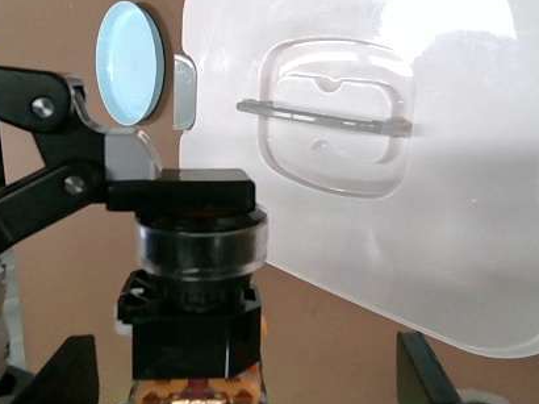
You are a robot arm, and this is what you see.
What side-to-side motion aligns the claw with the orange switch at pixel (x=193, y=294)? Around 13 millimeters to the left.
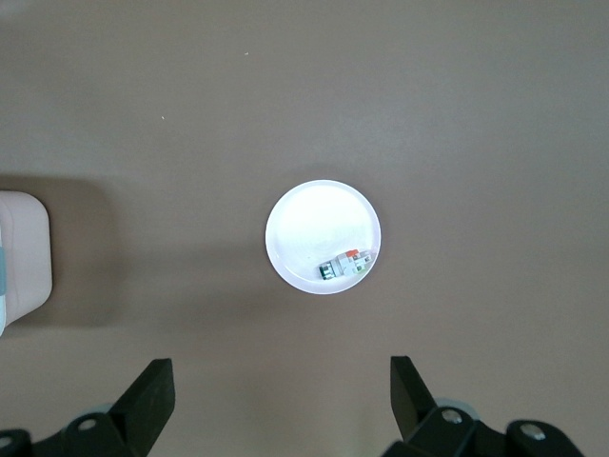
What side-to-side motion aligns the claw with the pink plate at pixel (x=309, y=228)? Around 20 millimeters to the right.
